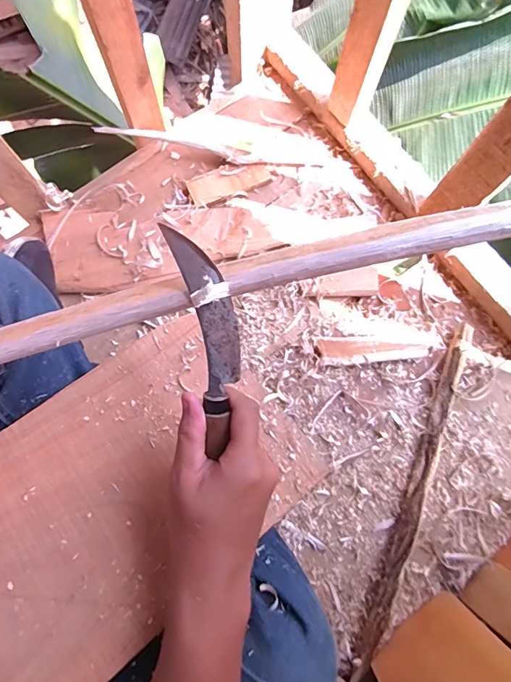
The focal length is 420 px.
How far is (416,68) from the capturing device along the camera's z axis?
1201mm

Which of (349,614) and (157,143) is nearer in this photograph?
(349,614)

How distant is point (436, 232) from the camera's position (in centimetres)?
23.7

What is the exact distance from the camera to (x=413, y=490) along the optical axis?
0.516 metres

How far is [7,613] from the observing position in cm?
31.7

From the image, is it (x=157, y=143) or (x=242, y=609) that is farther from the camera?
(x=157, y=143)

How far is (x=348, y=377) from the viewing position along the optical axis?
1.833 ft

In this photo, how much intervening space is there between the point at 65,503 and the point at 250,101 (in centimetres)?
59.4

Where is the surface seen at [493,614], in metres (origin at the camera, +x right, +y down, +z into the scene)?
(0.234, 0.268, 0.445)

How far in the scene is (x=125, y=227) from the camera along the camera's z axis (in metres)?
0.585

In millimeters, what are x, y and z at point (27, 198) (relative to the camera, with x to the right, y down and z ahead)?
(-319, -199, 559)

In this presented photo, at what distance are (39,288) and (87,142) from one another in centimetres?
73.3

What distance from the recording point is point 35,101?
0.697 m

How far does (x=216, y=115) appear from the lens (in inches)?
24.69

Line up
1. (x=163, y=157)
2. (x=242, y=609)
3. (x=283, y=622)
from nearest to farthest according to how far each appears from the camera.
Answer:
(x=242, y=609), (x=283, y=622), (x=163, y=157)

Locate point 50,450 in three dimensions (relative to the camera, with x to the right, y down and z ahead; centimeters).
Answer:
(-17.3, 9.1, 35.4)

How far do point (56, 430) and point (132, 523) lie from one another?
0.101 metres

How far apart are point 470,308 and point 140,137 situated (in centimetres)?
53.5

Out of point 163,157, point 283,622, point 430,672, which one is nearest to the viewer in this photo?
point 283,622

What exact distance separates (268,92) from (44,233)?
0.404 metres

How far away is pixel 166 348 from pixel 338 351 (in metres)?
0.247

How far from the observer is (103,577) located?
0.330 metres

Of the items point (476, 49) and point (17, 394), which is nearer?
point (17, 394)
